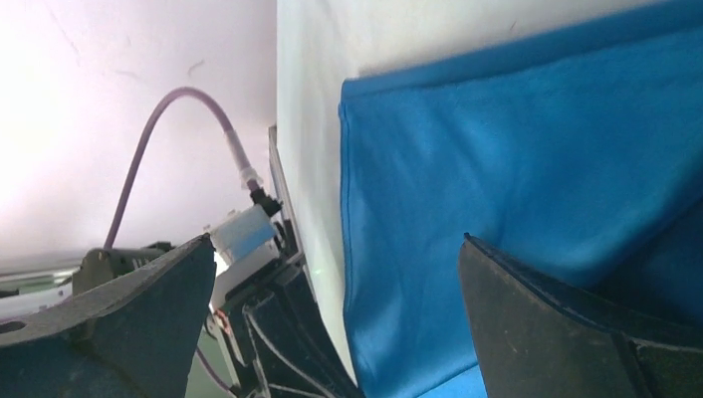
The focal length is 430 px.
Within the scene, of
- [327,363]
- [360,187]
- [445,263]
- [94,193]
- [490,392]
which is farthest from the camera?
[94,193]

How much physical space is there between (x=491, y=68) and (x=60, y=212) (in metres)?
0.84

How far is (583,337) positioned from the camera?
0.249 ft

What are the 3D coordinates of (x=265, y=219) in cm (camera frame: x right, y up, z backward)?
(-5.4, -1.3, -26.9)

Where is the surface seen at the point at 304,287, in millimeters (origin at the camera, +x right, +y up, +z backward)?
(-34, -62, -305)

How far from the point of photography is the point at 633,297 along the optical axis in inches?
3.78

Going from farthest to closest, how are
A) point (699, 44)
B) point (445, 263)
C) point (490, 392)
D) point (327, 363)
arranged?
point (327, 363)
point (445, 263)
point (490, 392)
point (699, 44)

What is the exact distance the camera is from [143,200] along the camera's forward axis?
79.0 centimetres

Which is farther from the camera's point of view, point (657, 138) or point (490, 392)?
point (490, 392)

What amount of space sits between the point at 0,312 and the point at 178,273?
431 millimetres

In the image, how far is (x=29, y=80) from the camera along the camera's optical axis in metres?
0.59

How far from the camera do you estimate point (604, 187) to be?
99 mm

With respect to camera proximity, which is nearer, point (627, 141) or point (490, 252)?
point (627, 141)

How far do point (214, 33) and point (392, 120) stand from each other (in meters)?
0.52

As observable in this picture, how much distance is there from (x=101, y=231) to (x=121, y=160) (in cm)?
17.6

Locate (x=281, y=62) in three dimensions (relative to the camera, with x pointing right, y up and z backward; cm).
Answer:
(-9.2, 17.9, -55.6)

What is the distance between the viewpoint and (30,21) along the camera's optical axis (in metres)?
0.54

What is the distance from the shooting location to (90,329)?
74 millimetres

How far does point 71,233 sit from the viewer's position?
786mm

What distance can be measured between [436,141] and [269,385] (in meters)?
0.23

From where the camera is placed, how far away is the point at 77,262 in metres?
0.84

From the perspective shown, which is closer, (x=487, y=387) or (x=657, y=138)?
(x=657, y=138)

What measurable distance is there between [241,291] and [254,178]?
0.261 ft
